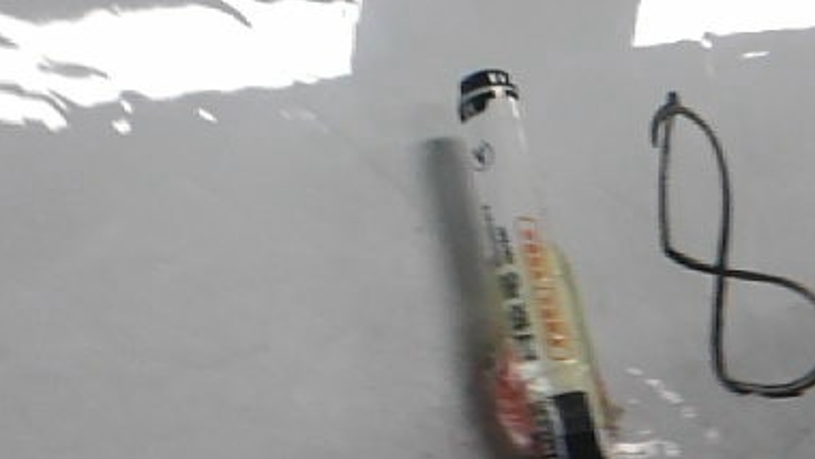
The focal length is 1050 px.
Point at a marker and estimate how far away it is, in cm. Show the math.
Pixel: (554, 412)
Edge pixels: (491, 396), (594, 364)
Apparent span = √((594 - 491)² + (396 - 364)²) = 108 px
Actual span ≈ 2.4 cm
Distance = focal length × actual span / apparent span = 1050 × 2.4 / 108 = 23.3 cm
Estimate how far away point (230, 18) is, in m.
0.246
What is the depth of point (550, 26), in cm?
29.8
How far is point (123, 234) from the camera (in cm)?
21.5
